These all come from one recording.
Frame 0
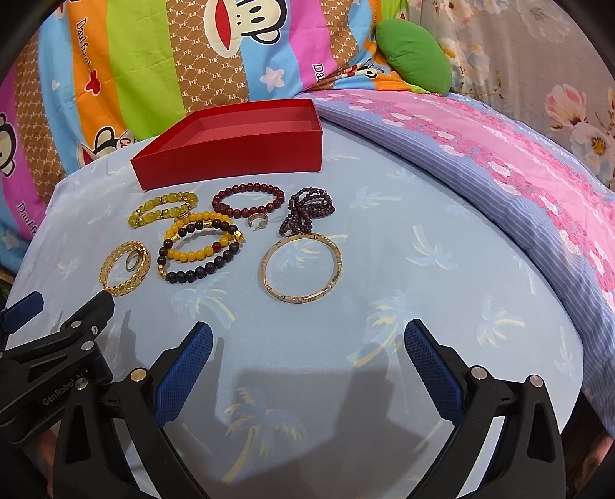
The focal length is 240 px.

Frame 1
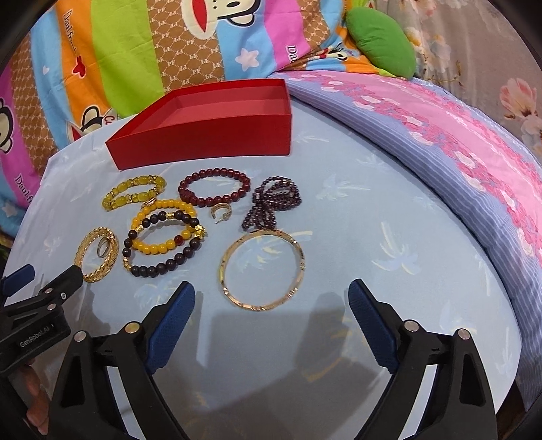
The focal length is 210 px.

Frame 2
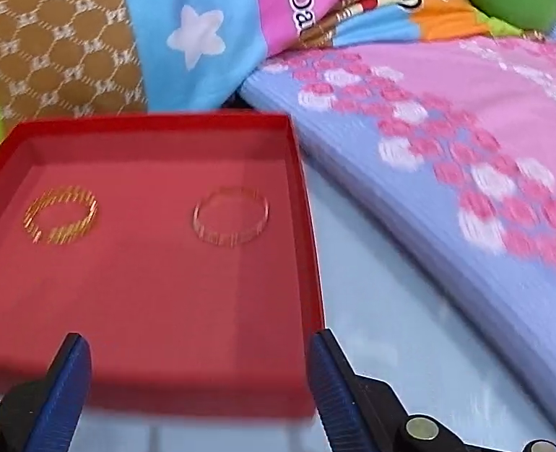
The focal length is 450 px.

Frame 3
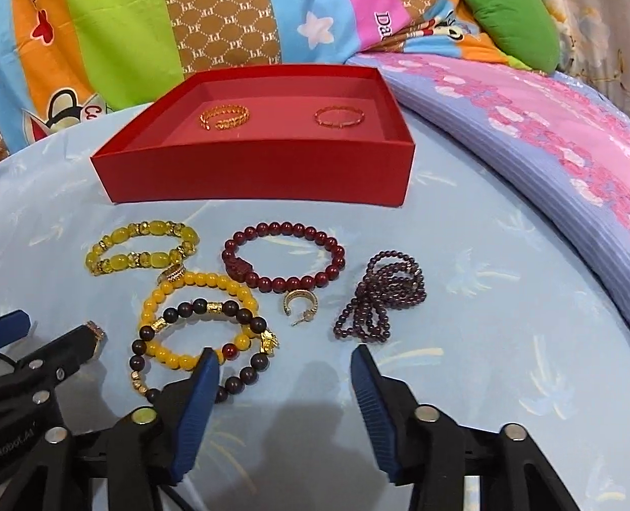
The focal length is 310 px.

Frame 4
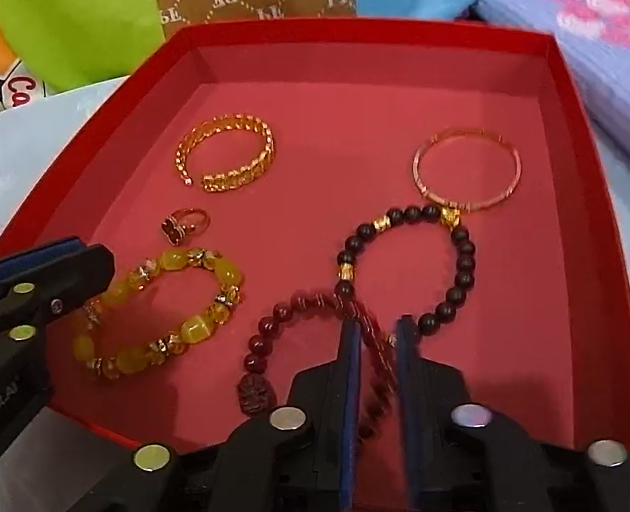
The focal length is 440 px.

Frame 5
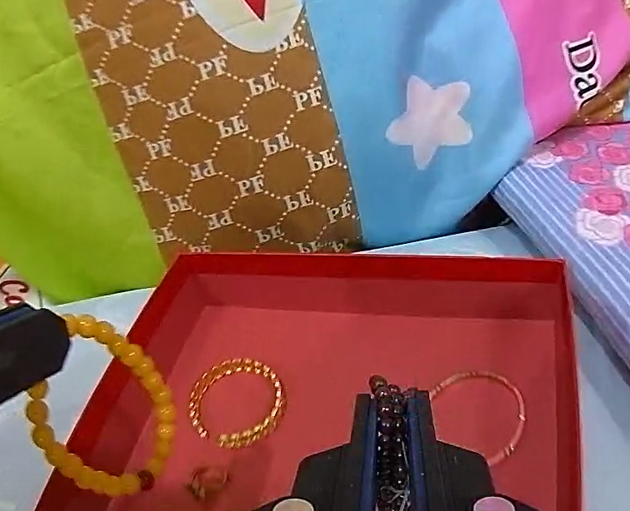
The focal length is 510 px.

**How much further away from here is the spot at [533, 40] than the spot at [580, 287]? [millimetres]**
Around 50 mm deeper.

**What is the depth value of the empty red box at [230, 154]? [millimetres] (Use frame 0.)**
Roughly 235 mm.

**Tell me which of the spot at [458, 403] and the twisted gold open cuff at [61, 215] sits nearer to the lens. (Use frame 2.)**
It looks like the spot at [458, 403] is nearer.

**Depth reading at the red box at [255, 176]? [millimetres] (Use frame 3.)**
Somewhere near 205 mm.

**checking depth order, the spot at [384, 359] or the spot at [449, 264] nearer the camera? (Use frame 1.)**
The spot at [384, 359] is the nearer one.

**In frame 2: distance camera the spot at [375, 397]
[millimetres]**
Around 90 mm.

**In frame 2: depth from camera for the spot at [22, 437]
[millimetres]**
I'd estimate 66 mm.

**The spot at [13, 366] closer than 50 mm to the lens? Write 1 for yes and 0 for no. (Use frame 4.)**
0

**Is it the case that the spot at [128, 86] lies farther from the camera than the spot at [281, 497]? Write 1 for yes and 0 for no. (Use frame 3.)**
1

